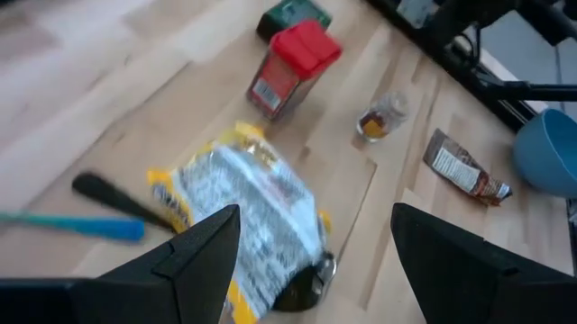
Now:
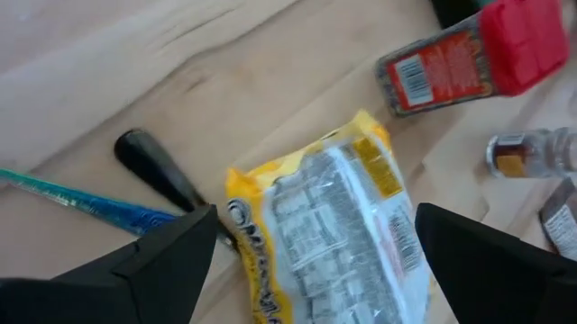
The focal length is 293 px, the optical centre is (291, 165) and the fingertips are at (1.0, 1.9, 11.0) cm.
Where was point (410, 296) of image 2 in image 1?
[299, 217]
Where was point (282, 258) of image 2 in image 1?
[197, 213]
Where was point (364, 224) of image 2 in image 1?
[248, 180]
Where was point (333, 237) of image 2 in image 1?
[229, 193]
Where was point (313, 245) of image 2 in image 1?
[217, 202]
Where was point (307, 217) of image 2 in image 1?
[211, 188]
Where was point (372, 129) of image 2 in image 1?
[249, 129]
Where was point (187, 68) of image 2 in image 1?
[112, 130]
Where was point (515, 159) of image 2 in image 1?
[372, 124]
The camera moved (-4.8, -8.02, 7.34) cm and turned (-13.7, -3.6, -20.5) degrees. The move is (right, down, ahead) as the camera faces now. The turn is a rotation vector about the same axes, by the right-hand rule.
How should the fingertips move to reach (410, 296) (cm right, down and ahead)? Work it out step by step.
Same point in image 1: (299, 217)
Lens distortion: small
With the camera's turn undone = (299, 217) rotated by (13.7, 3.6, 20.5) degrees = (311, 151)
Shift in y = 151 - 296 = -145 px
Pixels from centre = 151 - 165 = -14 px
Depth = (focal length × move down - pixels from centre × move ahead) / shift = (293 × (-8.02) - (-14) × 7.34) / (-145) = (-2349.86 - (-102.76)) / (-145) = -2247.1 / (-145) = 15.5 cm
Right of the camera = (x - centre x) × depth / focal length = (410 - 291) × 15.5 / 293 = 6.3 cm
Down from the camera = (y - centre y) × depth / focal length = (296 - 165) × 15.5 / 293 = 6.9 cm
Offset = (right, down, depth) - fingertips = (6.3, 6.9, 15.5) - (1.0, 1.9, 11.0) = (5.3, 5.0, 4.5) cm
Would closing now pinch that exact spot? no
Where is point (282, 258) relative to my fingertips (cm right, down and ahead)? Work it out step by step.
Same point in image 1: (197, 213)
Lens distortion: small
With the camera's turn undone = (197, 213) rotated by (13.7, 3.6, 20.5) degrees = (218, 112)
Shift in y = 112 - 258 = -146 px
Pixels from centre = 112 - 165 = -53 px
Depth = (focal length × move down - pixels from centre × move ahead) / shift = (293 × (-8.02) - (-53) × 7.34) / (-146) = (-2349.86 - (-389.02)) / (-146) = -1960.84 / (-146) = 13.4 cm
Right of the camera = (x - centre x) × depth / focal length = (282 - 291) × 13.4 / 293 = -0.4 cm
Down from the camera = (y - centre y) × depth / focal length = (258 - 165) × 13.4 / 293 = 4.3 cm
Offset = (right, down, depth) - fingertips = (-0.4, 4.3, 13.4) - (1.0, 1.9, 11.0) = (-1.4, 2.4, 2.4) cm
Would closing now pinch that exact spot? no
